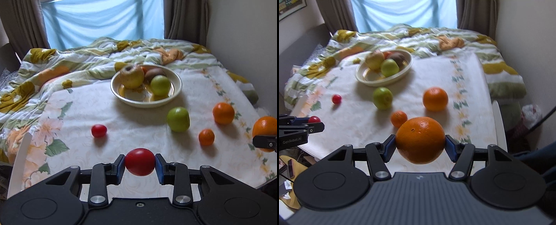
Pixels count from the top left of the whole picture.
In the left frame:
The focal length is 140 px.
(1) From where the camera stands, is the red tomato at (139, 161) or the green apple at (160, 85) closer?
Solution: The red tomato, by the look of it.
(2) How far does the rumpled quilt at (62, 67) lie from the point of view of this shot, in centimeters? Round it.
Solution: About 85 centimeters from the camera.
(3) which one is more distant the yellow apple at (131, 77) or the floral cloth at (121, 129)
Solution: The yellow apple is the farther one.
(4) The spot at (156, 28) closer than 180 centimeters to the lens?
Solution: yes
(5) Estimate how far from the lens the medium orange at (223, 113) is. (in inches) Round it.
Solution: 12 inches from the camera.
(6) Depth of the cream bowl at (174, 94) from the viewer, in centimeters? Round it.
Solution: Somewhere near 34 centimeters.
